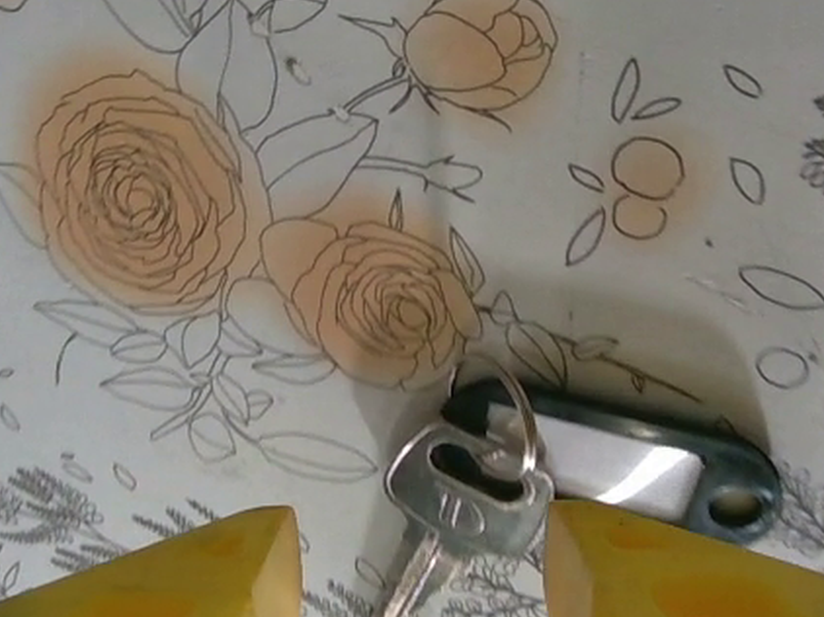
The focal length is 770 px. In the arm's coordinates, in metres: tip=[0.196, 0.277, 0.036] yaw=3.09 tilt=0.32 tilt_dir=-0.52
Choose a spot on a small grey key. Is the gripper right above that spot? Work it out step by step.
Small grey key: at (467, 514)
Spot straight below the gripper: (460, 451)
Gap right in the image ≈ 0.001 m
Gap up in the image ≈ -0.012 m
Image right, in the arm's axes = (cos(yaw), sin(yaw)) = (cos(3.09), sin(3.09)) = (-0.999, 0.052)
Image up, in the arm's axes = (-sin(yaw), cos(yaw)) = (-0.052, -0.999)
Move = gap right * image right + gap up * image up = 0.001 * (-0.999, 0.052) + (-0.012) * (-0.052, -0.999) = (0.000, 0.012) m
New position = tip + move = (0.196, 0.277) + (0.000, 0.012) = (0.196, 0.289) m
Length of the move = sqrt(0.000^2 + 0.012^2) = 0.012 m
Lined up (within 0.02 m)? 0.012 < 0.02, so yes
